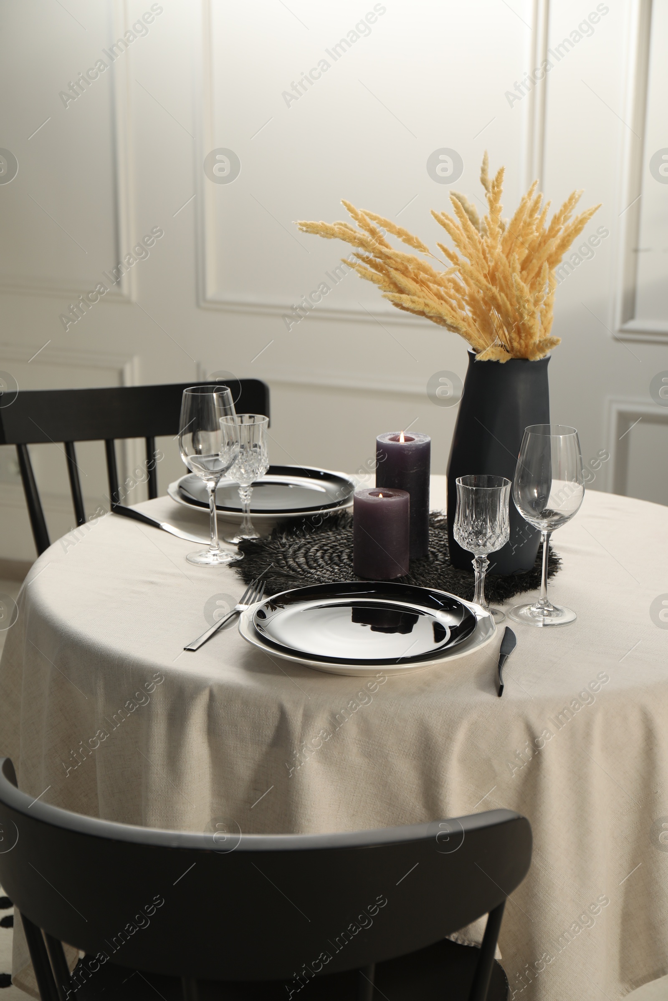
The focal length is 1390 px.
Question: which of the white charger plate @ [373, 670] and the black ceramic vase does the camera see from farther away
Tell me briefly.
Answer: Looks like the black ceramic vase.

Question: What margin of depth does the black woven placemat @ [335, 559] have over the surface at [477, 717] (m)? Tell me briefly.
Answer: 0.36 m farther.

Question: How far does the camera sit from the tall stemmed wine glass @ [547, 503] (m)? Tell me briefly.
Answer: About 1.55 m.

Question: What's the z-distance of the glossy black plate @ [365, 622] from the camera (m)? Tell me briefly.
Answer: Roughly 1.51 m.

Question: Camera distance of the surface at [410, 711] (m)? Tell me briefly.
Answer: Close to 1.35 m.

